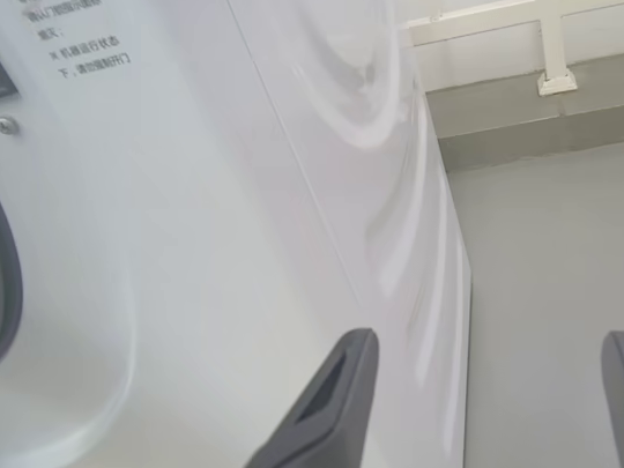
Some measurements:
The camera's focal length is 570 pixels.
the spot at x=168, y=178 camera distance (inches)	9.8
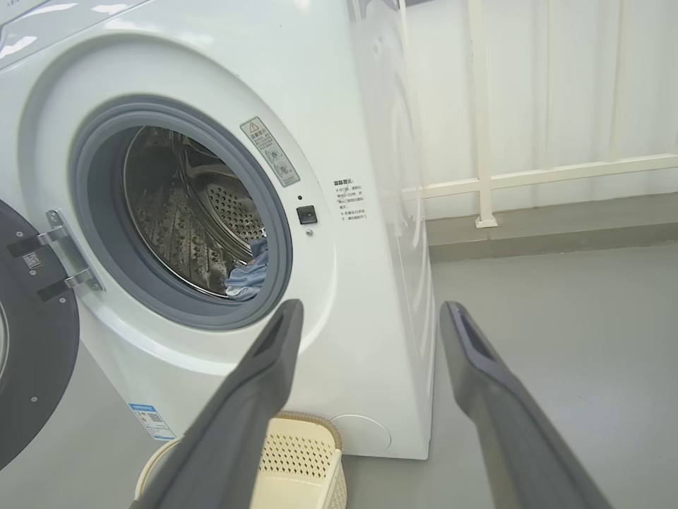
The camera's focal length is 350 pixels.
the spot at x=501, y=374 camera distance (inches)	2.8
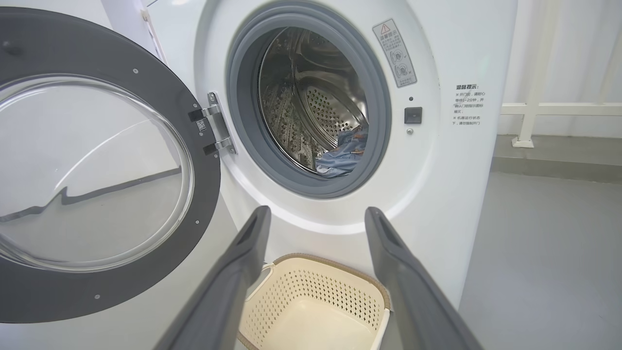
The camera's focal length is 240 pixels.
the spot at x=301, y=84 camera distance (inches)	27.6
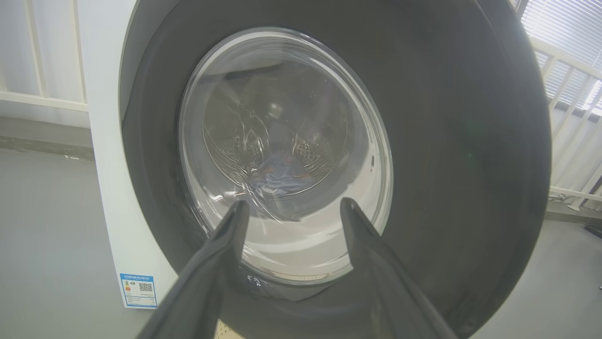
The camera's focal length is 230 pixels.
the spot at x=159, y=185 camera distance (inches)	13.7
